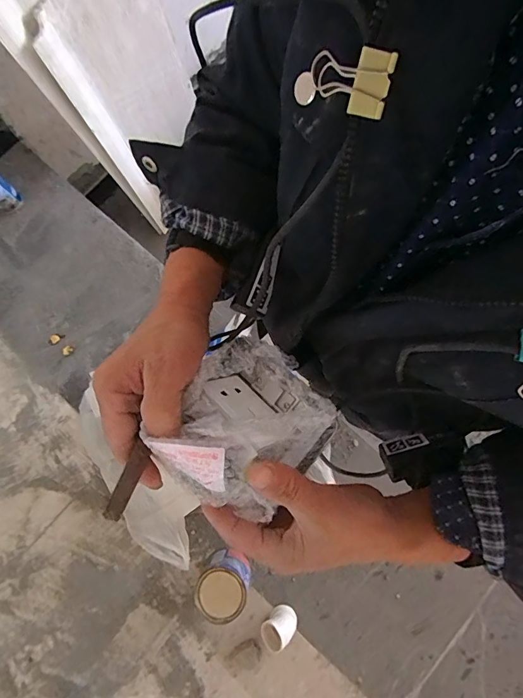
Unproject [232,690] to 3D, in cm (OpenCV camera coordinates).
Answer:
(-5.9, 68.1, 81.1)

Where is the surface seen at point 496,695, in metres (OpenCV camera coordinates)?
(0.459, 0.676, 0.793)

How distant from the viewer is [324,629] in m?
0.816

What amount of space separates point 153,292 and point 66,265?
230 millimetres

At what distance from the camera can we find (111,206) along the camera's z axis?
4.706 ft

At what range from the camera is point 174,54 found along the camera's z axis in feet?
3.817

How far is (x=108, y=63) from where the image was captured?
39.69 inches

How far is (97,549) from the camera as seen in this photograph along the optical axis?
2.863 feet

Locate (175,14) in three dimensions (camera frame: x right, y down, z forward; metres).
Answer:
(-0.237, -0.917, 1.116)

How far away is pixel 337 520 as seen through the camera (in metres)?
0.274

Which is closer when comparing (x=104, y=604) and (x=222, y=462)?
(x=222, y=462)

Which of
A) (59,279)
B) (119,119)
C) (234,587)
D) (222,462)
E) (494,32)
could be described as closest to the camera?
(494,32)

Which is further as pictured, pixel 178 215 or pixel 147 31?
pixel 147 31

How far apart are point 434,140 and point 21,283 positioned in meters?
1.034

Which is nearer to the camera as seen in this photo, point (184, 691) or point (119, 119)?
point (184, 691)

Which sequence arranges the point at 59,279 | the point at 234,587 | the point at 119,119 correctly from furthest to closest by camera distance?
the point at 119,119 > the point at 59,279 > the point at 234,587

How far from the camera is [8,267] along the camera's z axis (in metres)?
0.991

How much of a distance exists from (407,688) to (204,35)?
71.42 inches

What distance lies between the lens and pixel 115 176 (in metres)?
1.137

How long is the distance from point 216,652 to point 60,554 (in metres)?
0.385

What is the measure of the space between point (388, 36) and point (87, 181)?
1.363 meters

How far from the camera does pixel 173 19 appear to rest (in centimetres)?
111.7

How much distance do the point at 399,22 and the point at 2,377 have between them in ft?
3.387
